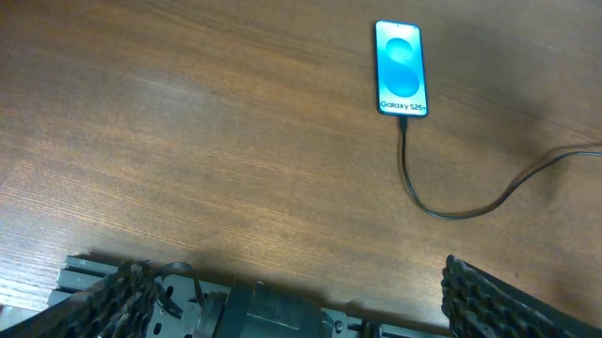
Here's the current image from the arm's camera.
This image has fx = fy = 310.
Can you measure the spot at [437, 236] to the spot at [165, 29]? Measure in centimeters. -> approx 46.6 centimeters
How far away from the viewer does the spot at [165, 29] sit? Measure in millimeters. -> Approximately 420 millimeters.
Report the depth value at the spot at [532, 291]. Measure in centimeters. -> The depth is 40.4 centimeters.
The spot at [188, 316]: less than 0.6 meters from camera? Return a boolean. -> true
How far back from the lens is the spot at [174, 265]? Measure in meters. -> 0.337 meters from the camera.
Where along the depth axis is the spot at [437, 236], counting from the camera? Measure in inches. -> Close to 15.9 inches.
